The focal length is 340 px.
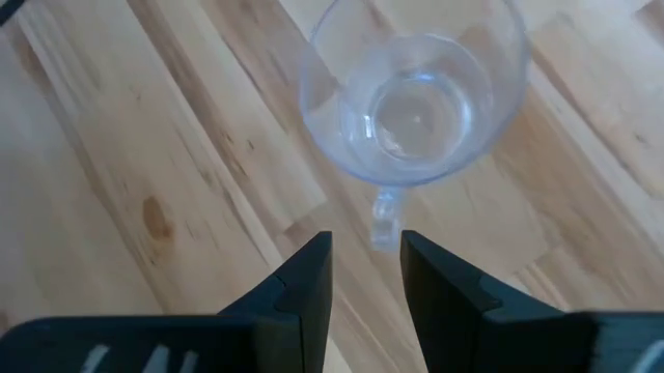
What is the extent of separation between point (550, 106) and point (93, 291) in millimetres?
314

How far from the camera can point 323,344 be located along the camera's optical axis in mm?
83

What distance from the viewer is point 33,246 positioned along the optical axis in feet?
0.839

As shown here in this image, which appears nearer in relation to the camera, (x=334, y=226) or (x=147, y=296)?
(x=334, y=226)

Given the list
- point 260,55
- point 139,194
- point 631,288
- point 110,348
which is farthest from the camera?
point 139,194

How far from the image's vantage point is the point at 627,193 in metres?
0.161

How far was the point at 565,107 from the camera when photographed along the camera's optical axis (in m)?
0.168

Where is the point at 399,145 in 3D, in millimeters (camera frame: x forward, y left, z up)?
(188, -35, 24)

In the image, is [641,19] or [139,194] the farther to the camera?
[139,194]

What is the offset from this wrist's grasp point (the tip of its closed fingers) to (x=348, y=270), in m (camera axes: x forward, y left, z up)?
(0.085, 0.005, -0.029)

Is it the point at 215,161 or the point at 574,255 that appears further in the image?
the point at 215,161

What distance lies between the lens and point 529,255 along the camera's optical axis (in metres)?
0.170

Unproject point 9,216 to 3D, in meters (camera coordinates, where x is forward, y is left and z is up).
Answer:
(0.263, 0.258, -0.022)

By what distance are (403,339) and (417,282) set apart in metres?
0.114

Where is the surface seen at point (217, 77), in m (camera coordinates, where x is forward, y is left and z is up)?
(0.219, 0.078, 0.073)

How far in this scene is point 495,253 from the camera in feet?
0.573

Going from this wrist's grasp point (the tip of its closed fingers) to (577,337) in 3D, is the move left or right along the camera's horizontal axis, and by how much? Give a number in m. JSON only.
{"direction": "right", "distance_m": 0.017}

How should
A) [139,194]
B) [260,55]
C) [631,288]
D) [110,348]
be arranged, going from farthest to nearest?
[139,194]
[260,55]
[631,288]
[110,348]

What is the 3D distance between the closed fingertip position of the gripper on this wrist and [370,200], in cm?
8.4

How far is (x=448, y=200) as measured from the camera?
0.594 feet

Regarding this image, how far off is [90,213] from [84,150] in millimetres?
47

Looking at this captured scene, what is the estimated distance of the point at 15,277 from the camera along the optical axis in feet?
0.851

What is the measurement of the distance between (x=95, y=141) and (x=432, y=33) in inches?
9.49

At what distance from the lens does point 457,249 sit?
0.180 meters

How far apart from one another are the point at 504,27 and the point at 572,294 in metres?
0.141

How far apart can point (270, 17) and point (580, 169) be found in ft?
0.640

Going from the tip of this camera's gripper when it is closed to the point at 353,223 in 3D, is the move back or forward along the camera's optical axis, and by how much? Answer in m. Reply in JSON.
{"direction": "forward", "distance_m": 0.084}
